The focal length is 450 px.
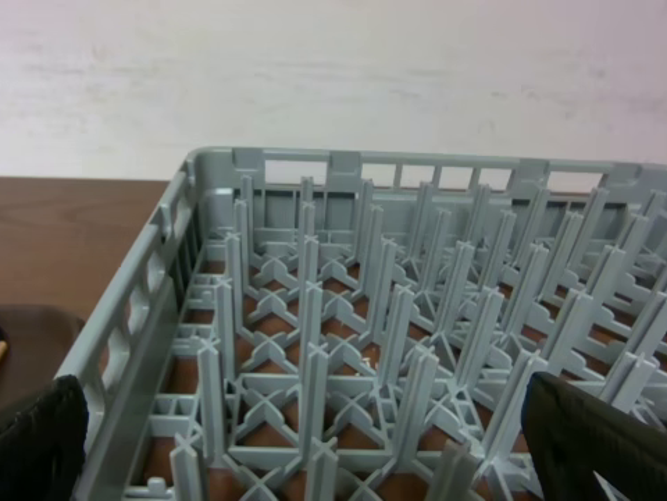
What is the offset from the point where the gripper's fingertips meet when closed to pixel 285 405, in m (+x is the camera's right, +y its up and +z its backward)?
(-0.023, -0.065, -0.193)

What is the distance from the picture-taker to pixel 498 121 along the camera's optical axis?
58.3cm

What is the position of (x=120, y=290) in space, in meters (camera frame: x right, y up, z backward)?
(-0.113, -0.021, -0.229)

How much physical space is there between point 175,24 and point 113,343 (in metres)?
0.407

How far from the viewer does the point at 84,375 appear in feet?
0.609

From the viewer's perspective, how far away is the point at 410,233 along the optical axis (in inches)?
18.12

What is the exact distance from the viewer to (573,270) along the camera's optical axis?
1.499ft

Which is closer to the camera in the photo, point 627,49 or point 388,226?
point 388,226

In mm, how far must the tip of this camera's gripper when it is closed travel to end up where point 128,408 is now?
178

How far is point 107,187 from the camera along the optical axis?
22.19 inches

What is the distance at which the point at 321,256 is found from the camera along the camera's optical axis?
418 millimetres

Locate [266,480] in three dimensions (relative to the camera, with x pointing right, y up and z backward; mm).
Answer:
(-35, -118, -229)

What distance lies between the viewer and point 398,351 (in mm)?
286

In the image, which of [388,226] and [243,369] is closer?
[243,369]

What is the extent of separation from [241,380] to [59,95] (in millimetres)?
448

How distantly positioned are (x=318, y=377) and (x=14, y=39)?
0.540m

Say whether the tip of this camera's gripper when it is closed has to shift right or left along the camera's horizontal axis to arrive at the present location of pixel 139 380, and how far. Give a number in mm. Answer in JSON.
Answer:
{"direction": "left", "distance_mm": 103}

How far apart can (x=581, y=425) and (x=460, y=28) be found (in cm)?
53.3

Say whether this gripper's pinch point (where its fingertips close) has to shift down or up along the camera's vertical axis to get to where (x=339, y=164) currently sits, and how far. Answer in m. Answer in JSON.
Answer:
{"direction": "up", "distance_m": 0.116}

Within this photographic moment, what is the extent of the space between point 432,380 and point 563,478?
14.0 centimetres

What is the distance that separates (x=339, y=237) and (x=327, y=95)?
0.194 m

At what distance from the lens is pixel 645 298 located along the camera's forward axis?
16.72 inches

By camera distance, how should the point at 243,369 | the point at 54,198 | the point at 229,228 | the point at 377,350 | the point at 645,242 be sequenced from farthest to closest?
the point at 54,198
the point at 645,242
the point at 229,228
the point at 377,350
the point at 243,369

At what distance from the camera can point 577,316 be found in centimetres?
28.6

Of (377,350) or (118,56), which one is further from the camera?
(118,56)

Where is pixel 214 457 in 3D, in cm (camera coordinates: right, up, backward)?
(-6.7, -11.6, -24.7)

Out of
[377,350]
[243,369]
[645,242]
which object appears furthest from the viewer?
[645,242]
